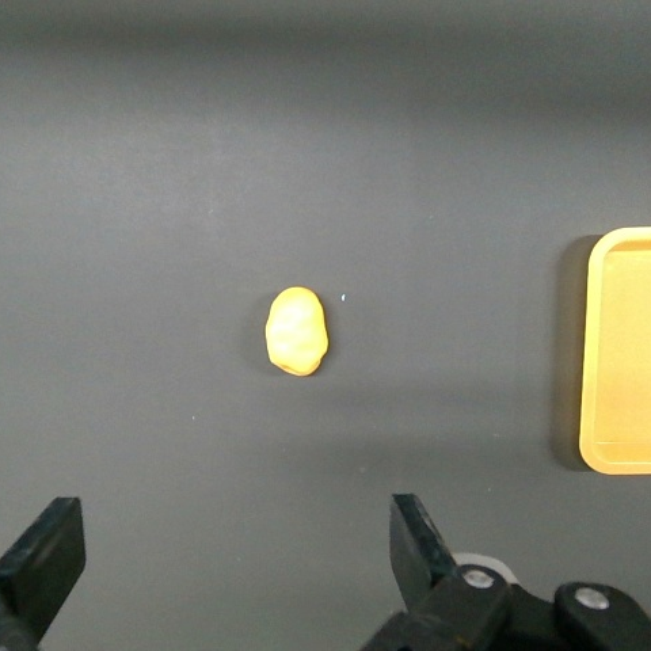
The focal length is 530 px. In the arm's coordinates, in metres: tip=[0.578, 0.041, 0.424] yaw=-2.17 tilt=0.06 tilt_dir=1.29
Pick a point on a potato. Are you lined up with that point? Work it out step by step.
Potato: pixel (296, 331)
Where the gripper would land: (283, 351)
Offset right in the image ~ 0.013 m
Offset up in the image ~ 0.021 m
Image right, in the arm's axes = (cos(yaw), sin(yaw)) = (cos(-2.17), sin(-2.17)) = (-0.564, -0.826)
Image up, in the arm's axes = (-sin(yaw), cos(yaw)) = (0.826, -0.564)
Move = offset right * image right + offset up * image up = 0.013 * (-0.564, -0.826) + 0.021 * (0.826, -0.564) = (0.010, -0.023) m
New position = tip + move = (0.578, 0.041) + (0.010, -0.023) = (0.588, 0.018) m
Distance to move = sqrt(0.010**2 + (-0.023)**2) = 0.025 m
Lined up (within 0.02 m)? 0.025 >= 0.02, so no
